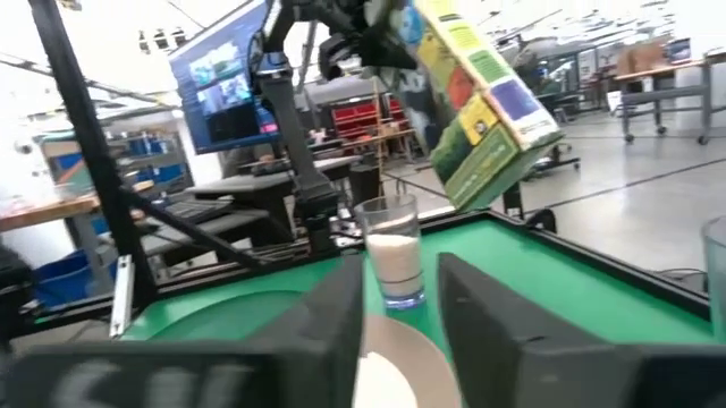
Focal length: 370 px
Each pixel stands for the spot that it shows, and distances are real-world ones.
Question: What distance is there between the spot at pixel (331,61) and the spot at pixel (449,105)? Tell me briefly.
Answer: 0.5 feet

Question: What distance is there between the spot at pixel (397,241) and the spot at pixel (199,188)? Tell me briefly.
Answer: 4.2 feet

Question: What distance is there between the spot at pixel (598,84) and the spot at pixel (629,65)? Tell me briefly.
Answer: 1.3 feet

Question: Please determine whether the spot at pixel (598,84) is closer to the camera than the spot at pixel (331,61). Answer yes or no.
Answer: no

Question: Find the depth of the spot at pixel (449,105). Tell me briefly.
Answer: Somewhere near 1.5 feet.

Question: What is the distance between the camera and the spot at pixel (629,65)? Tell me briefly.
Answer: 15.6 feet, roughly.

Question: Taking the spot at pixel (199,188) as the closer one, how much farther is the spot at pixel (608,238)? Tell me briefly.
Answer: 2.9 feet behind.

